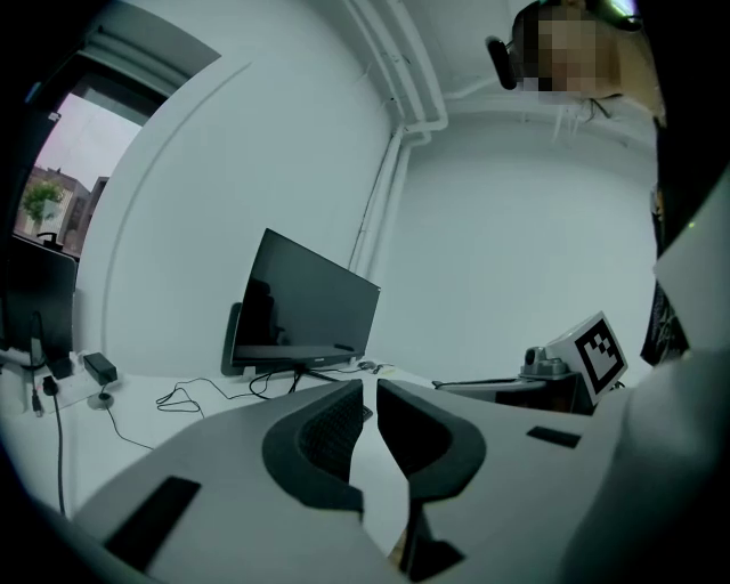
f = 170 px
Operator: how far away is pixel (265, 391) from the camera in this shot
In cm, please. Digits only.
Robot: 45.6
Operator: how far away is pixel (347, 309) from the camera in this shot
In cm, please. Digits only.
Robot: 70.5
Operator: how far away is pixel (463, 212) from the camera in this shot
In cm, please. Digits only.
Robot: 110.2
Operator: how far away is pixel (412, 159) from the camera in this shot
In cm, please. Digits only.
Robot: 136.6
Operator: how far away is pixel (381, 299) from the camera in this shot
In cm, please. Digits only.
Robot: 127.4
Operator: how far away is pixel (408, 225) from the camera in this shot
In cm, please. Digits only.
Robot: 126.8
